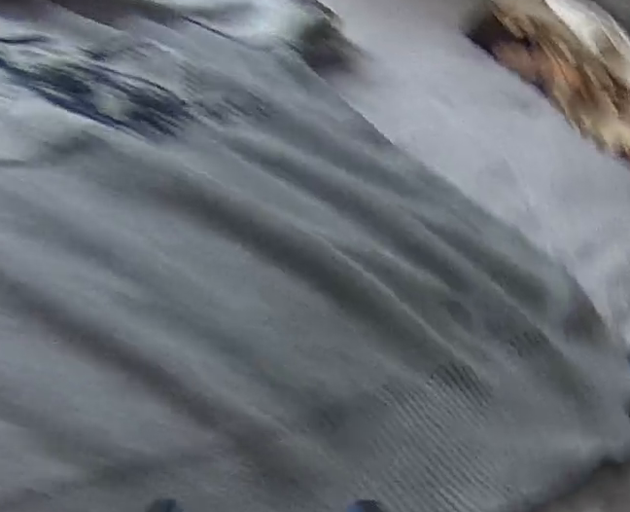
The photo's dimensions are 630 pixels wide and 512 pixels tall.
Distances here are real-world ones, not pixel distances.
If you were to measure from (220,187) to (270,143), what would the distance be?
58mm

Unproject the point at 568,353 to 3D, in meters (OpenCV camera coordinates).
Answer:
(0.119, 0.043, 0.325)

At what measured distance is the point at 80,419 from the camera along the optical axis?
210mm

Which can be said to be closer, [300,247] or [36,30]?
[300,247]

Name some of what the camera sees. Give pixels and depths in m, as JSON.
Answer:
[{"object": "bed", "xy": [513, 115], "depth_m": 0.563}, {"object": "grey sweater", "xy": [37, 281], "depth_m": 0.250}]

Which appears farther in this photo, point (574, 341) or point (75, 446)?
point (574, 341)

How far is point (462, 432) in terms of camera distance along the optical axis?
0.260 meters

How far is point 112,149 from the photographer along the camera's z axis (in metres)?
0.330

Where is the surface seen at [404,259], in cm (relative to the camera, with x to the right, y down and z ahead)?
(4.2, 0.1, 33.7)

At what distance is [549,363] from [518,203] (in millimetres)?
150

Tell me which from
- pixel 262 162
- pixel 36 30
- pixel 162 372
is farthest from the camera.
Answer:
pixel 36 30

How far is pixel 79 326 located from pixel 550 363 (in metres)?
0.203

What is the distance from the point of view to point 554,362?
315 millimetres

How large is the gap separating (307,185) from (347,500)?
0.591 feet

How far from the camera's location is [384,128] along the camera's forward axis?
0.459 meters

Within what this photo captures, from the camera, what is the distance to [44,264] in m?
0.257

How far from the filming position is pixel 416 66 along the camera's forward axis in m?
0.583

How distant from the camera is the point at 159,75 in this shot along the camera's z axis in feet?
1.342
